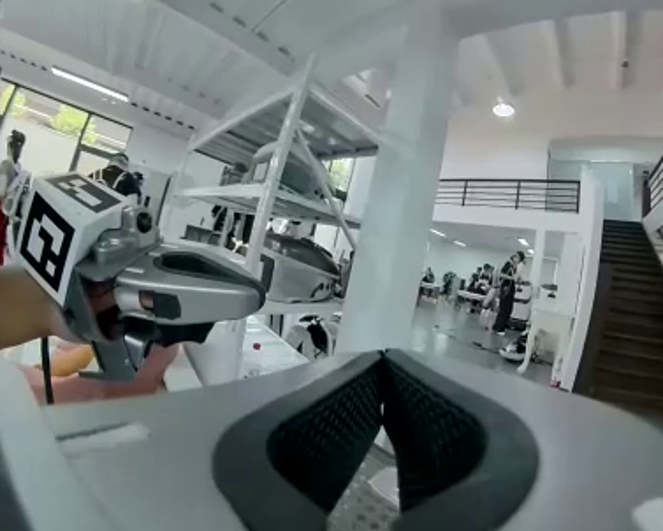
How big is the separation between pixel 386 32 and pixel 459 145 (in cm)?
639.4

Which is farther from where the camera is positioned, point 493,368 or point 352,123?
point 493,368

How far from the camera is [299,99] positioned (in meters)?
0.909

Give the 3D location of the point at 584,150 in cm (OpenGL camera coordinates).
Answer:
(627.2, 278.6, -442.7)

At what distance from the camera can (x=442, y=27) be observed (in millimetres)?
988

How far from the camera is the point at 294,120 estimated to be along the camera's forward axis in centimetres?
92.0

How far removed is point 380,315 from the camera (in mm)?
1048

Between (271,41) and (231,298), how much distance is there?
9.080 feet

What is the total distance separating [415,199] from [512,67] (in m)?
6.510

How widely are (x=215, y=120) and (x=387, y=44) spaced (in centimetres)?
343.1

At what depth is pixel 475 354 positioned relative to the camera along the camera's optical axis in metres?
2.893

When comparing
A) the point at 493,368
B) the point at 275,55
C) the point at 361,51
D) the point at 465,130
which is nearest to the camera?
the point at 361,51

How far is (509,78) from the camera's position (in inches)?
181.13

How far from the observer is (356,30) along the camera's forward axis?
1580 mm

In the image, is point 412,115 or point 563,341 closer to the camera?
point 412,115

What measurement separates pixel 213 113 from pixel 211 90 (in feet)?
1.488

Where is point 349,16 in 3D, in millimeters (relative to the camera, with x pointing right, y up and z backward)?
(45, 1837, -1500)

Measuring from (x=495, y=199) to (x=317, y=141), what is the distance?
600.5 centimetres

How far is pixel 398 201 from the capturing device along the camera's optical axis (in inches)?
41.20

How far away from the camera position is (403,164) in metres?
1.046

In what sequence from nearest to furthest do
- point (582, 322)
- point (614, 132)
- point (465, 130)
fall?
point (582, 322) → point (614, 132) → point (465, 130)

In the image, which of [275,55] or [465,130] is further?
[465,130]

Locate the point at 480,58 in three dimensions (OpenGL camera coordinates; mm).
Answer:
(3119, 4524, -4183)
